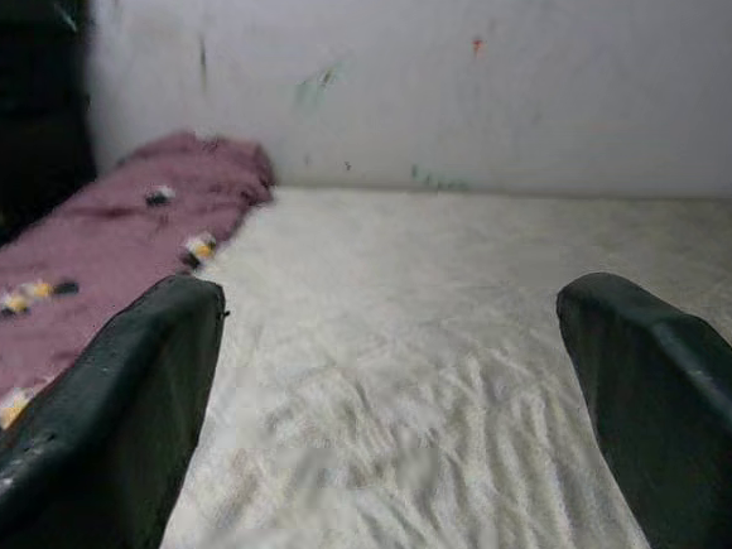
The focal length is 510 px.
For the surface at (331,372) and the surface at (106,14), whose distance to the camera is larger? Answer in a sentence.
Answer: The surface at (106,14) lies farther out.
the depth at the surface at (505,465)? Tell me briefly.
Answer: About 567 mm from the camera.
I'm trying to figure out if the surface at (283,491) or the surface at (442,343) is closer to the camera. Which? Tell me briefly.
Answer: The surface at (283,491).
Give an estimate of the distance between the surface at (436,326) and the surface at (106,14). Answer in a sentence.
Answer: I get 1198 mm.
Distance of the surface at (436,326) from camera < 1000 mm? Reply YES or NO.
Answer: YES
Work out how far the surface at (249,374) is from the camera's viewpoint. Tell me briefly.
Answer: Looks like 711 mm.
